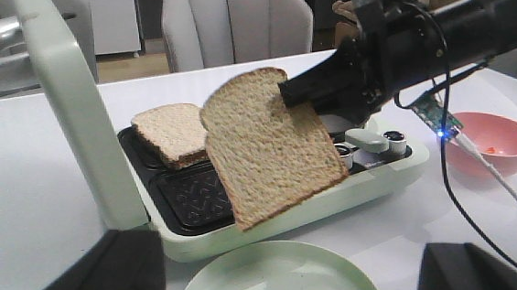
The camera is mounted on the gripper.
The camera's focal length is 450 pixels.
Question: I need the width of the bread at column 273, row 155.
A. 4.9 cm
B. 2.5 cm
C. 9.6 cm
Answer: C

